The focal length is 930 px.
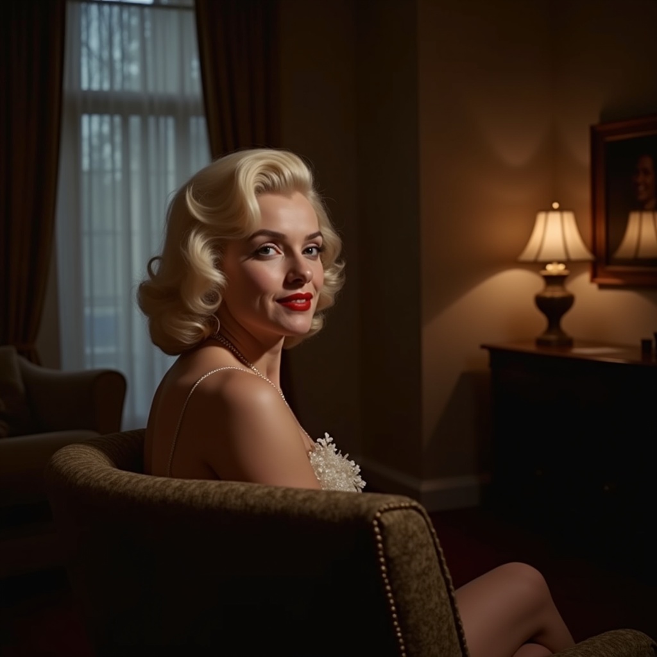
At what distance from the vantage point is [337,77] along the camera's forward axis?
571 centimetres

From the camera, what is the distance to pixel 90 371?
457 cm

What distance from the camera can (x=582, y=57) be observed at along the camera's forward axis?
4973 mm

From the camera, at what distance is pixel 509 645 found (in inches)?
64.2

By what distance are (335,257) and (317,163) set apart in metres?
3.77

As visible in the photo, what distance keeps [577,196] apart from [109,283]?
8.85 feet

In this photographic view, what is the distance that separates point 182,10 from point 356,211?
1565 mm

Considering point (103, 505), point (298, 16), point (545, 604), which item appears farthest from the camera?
point (298, 16)

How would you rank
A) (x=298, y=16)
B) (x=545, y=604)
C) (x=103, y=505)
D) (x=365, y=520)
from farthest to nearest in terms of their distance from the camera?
(x=298, y=16) > (x=545, y=604) > (x=103, y=505) > (x=365, y=520)

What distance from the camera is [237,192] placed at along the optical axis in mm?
1594

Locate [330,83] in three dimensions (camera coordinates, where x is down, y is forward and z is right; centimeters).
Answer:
(-151, 570, 1)

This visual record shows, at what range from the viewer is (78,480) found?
4.43 ft

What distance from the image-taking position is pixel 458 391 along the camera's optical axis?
203 inches

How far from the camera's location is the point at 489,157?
16.7 feet

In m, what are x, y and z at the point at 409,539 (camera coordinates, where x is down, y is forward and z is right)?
(0.24, 1.05, 0.09)

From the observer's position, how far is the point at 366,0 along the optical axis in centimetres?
554

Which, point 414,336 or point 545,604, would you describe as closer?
point 545,604

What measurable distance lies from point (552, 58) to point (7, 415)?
11.5 ft

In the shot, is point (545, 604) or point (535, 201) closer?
point (545, 604)

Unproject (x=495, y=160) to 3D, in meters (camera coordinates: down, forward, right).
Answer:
(-0.93, 5.12, 0.92)

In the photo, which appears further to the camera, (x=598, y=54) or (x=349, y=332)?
(x=349, y=332)

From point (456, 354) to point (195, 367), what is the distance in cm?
367

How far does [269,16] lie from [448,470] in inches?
112
